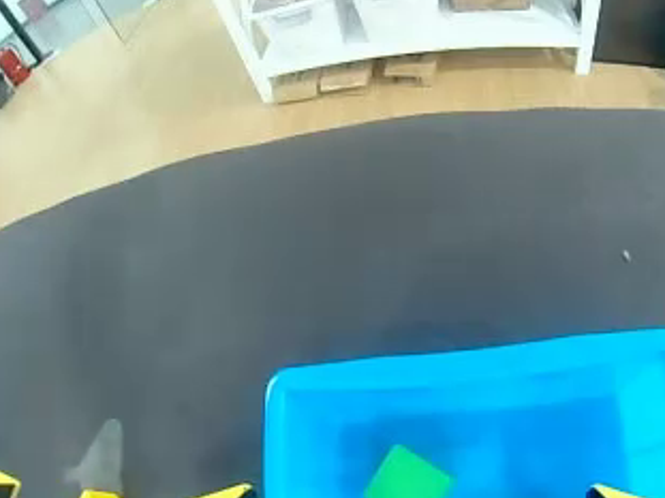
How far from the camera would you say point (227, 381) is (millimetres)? The depth is 265 mm.
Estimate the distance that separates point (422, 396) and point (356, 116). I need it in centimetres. Somewhere around 133 cm.
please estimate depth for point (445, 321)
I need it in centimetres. 24 cm.
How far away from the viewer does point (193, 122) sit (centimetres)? Roughly 171 cm from the viewpoint.
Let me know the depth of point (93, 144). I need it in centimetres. Its depth is about 196 cm.
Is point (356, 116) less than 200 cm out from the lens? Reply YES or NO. YES.
